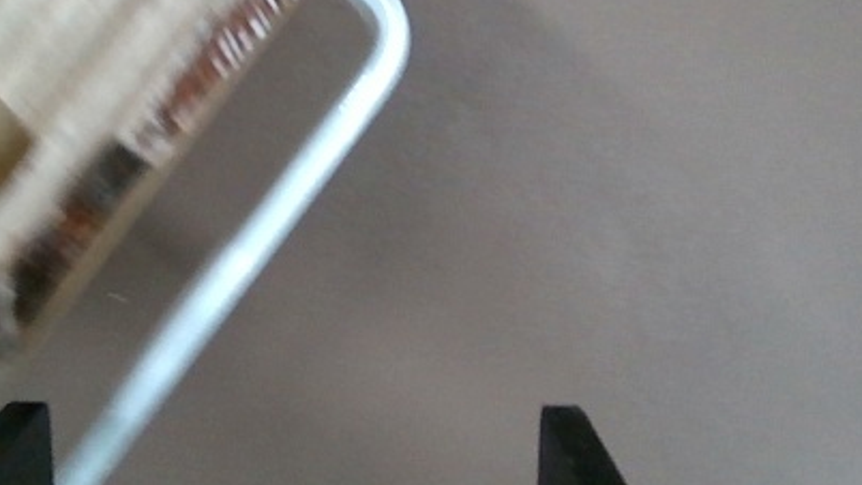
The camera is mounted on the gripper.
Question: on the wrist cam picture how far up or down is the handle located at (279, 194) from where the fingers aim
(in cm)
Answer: up by 2.4 cm

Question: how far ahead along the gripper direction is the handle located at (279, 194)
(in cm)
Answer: 16.9 cm

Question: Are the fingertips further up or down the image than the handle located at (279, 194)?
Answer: down

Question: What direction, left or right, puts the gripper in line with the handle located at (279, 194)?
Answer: left

